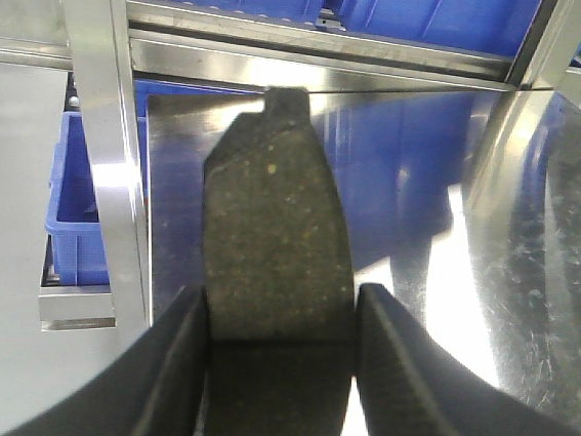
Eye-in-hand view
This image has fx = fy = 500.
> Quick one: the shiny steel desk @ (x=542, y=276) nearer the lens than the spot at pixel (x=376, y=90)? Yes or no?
yes
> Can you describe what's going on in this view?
A dark, elongated object stands out in the middle of the view, with dark gripper parts at the bottom edge. Behind it is a shiny metal surface with metal framing, and blue containers can be seen at the left and along the top.
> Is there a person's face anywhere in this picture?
No, there isn't.
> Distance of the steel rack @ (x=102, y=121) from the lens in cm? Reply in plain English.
I'd say 61.3 centimetres.
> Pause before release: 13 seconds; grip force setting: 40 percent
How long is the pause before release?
13 seconds
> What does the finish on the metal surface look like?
It is shiny, with blurry bright and dark reflections across it.
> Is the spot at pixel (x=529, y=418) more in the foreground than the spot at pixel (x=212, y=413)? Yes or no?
yes
